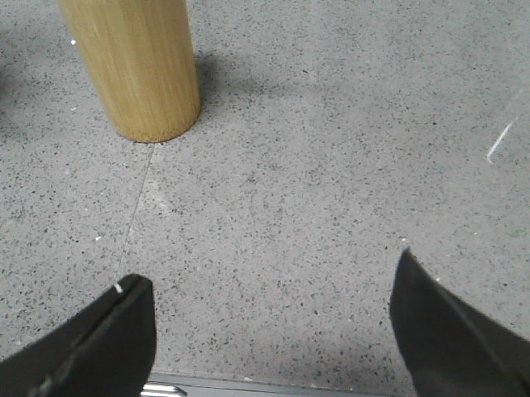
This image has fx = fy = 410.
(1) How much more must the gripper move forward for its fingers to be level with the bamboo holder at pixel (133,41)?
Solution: 7.0 inches.
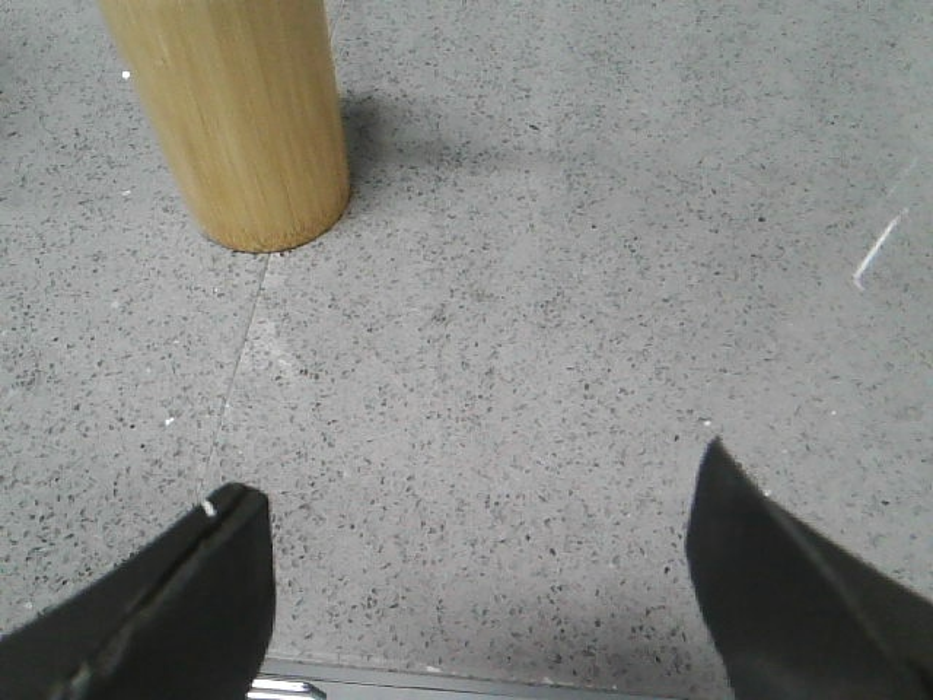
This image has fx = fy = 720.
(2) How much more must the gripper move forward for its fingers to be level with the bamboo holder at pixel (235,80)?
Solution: 7.1 inches.
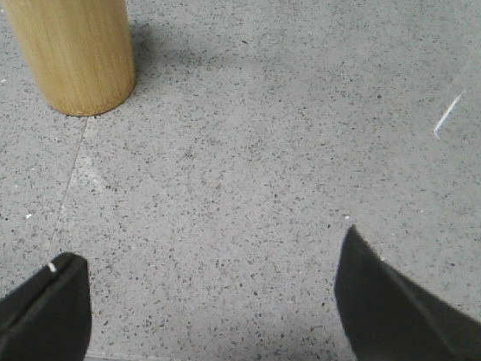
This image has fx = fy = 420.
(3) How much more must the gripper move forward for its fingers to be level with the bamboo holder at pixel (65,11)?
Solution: 7.0 inches.
